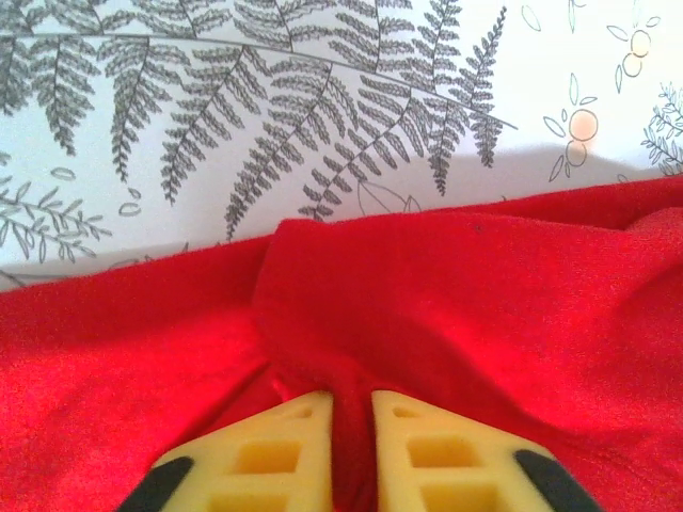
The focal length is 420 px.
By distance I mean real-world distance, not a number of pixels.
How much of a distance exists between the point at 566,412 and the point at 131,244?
0.132 m

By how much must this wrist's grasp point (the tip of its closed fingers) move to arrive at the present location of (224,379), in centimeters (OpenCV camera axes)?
(-3.4, -0.2, 1.7)

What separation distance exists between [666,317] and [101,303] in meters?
0.162

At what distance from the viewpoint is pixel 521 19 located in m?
0.132

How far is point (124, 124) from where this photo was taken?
0.341 ft

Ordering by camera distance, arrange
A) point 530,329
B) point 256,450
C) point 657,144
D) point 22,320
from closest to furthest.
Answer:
point 256,450 < point 22,320 < point 530,329 < point 657,144

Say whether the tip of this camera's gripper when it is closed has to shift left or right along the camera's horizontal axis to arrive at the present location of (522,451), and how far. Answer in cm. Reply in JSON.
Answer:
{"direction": "right", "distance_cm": 2.6}

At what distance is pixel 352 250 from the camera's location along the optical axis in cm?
10.8

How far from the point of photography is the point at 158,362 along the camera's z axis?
0.106 m

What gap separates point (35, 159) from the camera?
3.92 inches

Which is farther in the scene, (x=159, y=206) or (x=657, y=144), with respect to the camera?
(x=657, y=144)

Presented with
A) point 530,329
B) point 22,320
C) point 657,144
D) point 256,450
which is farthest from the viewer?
point 657,144

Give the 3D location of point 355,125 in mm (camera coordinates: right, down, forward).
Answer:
(3, -39, 122)

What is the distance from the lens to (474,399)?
117 millimetres

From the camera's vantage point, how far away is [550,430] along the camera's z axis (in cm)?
12.2

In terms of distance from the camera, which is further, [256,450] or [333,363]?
[333,363]

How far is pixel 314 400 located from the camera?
8.4 cm

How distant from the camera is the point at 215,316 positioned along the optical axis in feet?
0.353

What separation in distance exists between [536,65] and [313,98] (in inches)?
3.04

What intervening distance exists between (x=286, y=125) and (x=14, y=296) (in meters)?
0.079

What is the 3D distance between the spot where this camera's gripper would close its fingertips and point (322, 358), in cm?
1.7

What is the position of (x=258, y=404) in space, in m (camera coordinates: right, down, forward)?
(-0.023, 0.039, 0.109)

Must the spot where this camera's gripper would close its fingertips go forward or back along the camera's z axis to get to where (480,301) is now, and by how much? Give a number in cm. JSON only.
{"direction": "forward", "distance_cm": 2.1}

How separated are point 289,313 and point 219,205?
3.6 cm

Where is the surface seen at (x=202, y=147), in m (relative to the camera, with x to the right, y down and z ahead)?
(-0.038, -0.029, 0.110)

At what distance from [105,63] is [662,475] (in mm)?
197

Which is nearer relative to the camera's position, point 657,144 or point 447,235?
point 447,235
